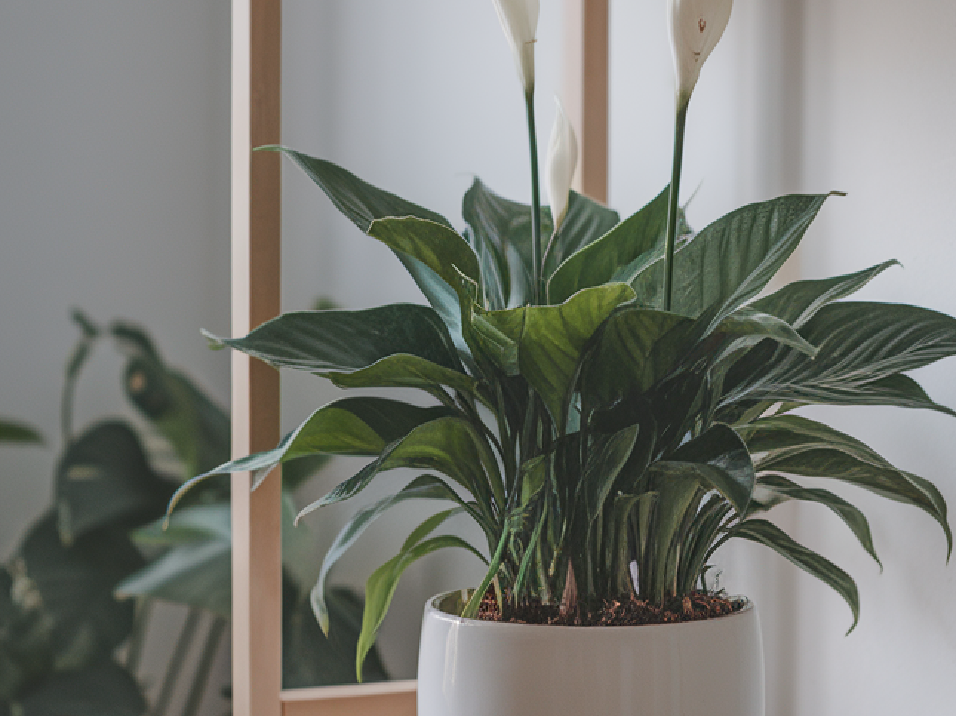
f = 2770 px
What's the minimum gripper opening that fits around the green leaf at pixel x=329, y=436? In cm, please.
5.1

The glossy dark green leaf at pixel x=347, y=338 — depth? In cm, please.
143.4

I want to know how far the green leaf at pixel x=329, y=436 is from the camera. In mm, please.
1418

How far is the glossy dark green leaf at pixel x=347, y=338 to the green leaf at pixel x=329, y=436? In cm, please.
5.2

